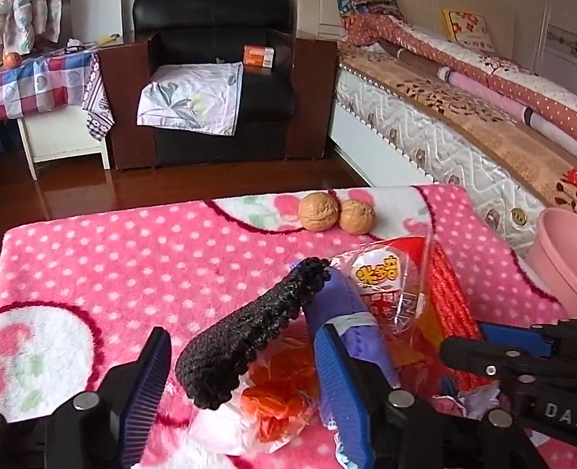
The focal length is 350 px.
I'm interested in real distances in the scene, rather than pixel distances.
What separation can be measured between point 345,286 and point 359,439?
130mm

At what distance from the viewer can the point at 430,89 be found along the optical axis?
0.947 metres

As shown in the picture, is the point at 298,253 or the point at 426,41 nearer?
the point at 298,253

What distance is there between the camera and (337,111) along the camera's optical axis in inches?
56.37

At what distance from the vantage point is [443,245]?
341mm

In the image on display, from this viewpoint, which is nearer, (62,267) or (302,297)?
(302,297)

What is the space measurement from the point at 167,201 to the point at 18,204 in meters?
0.682

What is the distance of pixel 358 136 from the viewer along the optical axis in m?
1.302

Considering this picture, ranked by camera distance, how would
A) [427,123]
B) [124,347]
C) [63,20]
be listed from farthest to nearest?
1. [63,20]
2. [427,123]
3. [124,347]

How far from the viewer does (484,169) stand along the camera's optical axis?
0.728 m

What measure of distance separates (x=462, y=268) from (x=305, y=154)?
127.4 cm

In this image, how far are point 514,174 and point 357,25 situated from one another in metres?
1.302

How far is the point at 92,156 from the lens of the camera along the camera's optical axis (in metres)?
1.450

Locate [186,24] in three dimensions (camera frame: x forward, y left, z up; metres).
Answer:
(1.462, 0.474, 1.055)

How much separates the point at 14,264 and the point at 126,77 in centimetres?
112.0

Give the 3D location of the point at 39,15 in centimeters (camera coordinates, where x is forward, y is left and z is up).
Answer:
(104.6, 108.4, 102.9)

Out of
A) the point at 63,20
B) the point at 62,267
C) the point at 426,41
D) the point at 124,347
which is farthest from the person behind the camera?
the point at 63,20

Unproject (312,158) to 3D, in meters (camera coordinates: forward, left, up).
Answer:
(1.553, -0.111, 0.343)

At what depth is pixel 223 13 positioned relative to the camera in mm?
1489

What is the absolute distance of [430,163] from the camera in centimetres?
92.4

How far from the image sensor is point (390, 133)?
1092 millimetres

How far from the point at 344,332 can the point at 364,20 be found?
1.763 metres

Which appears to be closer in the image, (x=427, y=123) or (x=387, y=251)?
(x=387, y=251)
